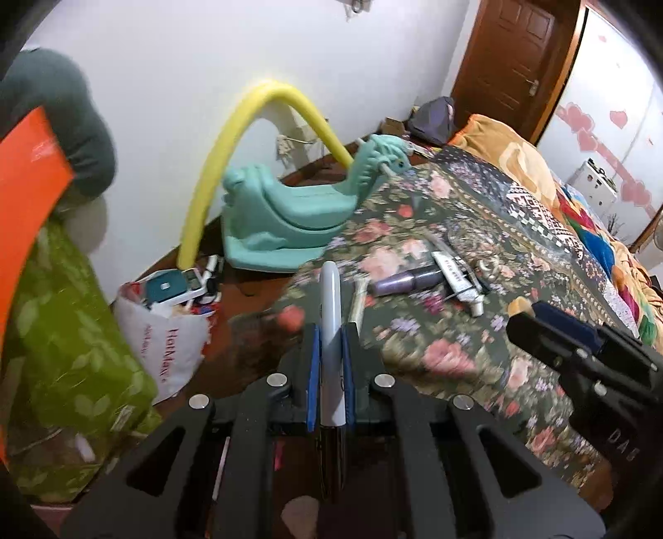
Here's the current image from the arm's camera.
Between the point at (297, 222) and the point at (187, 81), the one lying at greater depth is the point at (297, 222).
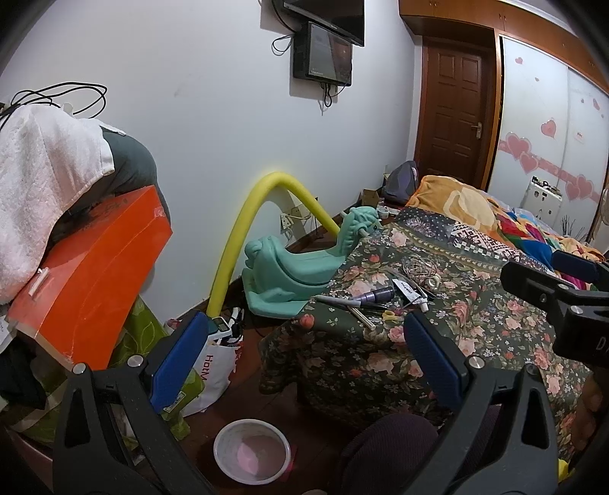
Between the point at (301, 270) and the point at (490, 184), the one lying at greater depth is the point at (490, 184).
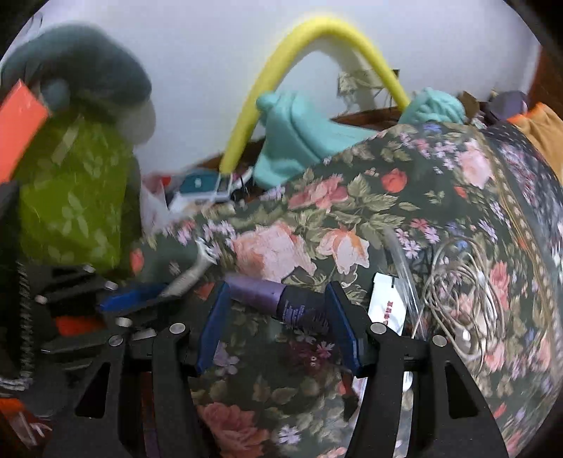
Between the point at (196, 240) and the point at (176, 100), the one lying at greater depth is the point at (176, 100).
